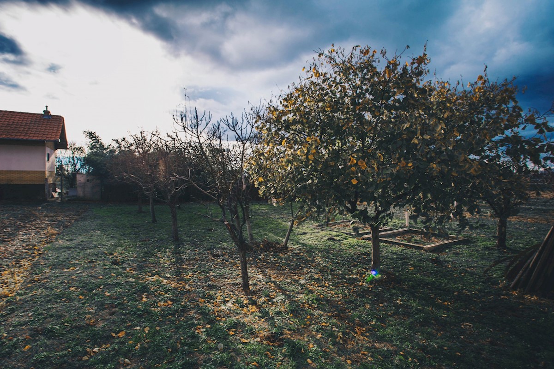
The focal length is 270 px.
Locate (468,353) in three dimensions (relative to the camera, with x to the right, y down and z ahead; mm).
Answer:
(2767, 2447, 3848)

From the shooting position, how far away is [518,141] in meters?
4.54

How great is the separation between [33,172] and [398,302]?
2464 centimetres

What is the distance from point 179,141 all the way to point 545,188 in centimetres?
899

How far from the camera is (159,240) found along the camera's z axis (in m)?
10.5

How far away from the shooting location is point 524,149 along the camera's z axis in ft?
14.7

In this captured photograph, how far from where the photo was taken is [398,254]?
8.95 meters

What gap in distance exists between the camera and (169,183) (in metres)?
10.6

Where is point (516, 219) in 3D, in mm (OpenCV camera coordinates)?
(13646, 1983, 15141)

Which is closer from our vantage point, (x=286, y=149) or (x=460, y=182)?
(x=460, y=182)

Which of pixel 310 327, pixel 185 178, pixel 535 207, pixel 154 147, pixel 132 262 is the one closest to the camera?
pixel 310 327

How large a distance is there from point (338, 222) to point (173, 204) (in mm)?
8995

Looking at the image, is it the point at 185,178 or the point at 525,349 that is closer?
the point at 525,349

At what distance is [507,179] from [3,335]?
879 centimetres

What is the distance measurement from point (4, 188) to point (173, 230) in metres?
17.3

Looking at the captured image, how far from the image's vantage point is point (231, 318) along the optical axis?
4.70m

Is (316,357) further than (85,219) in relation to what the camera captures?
No

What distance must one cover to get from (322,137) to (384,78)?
5.37ft

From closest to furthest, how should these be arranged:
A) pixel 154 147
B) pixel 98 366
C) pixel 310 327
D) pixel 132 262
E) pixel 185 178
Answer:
pixel 98 366 < pixel 310 327 < pixel 185 178 < pixel 132 262 < pixel 154 147

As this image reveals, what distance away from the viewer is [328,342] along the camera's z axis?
4133mm

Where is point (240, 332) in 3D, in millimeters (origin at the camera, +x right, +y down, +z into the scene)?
(-588, 2402, 4320)

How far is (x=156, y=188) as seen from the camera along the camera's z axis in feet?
50.8

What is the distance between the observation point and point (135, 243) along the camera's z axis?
32.4ft
